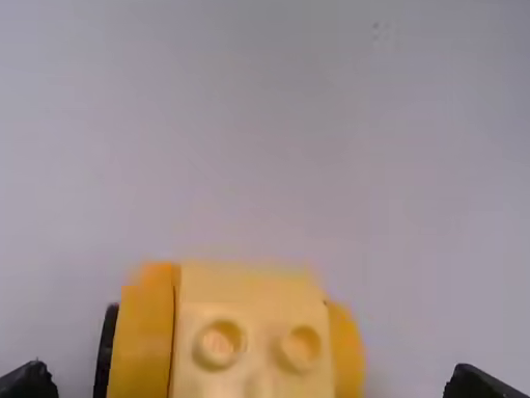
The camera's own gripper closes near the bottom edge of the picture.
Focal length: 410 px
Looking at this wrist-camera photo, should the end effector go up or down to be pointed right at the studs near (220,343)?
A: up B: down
A: up
